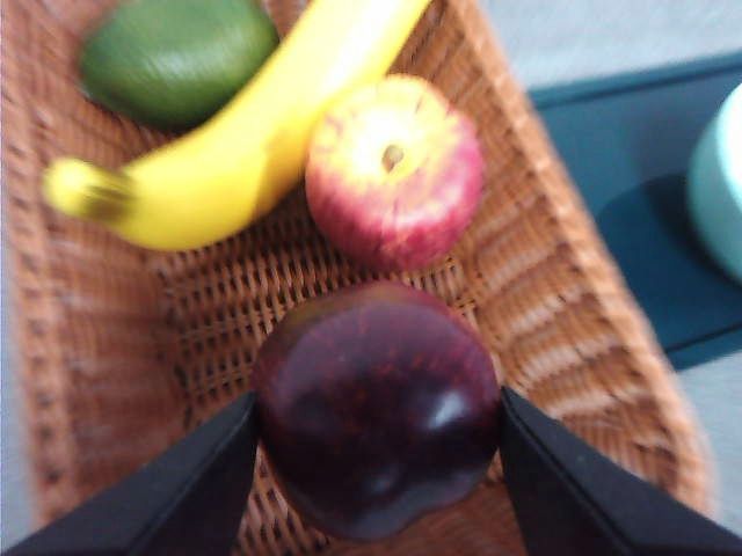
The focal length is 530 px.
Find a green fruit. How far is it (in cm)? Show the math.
Position in the image: (177, 56)
Edge pixels: (78, 66), (261, 66)
Size in pixels = 261 − 78 = 183 px
Physical size ≈ 7.7 cm
Distance = focal length × physical size / size in pixels = 530 × 7.7 / 183 = 22.3 cm
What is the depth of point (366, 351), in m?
0.104
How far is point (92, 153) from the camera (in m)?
0.215
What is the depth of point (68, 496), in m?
0.148
